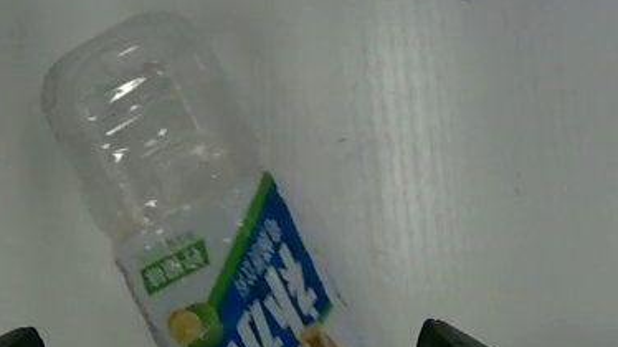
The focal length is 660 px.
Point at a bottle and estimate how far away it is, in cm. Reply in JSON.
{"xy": [255, 331], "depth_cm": 21.0}
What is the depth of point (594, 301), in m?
0.257
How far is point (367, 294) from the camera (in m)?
0.269
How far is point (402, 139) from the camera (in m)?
0.270
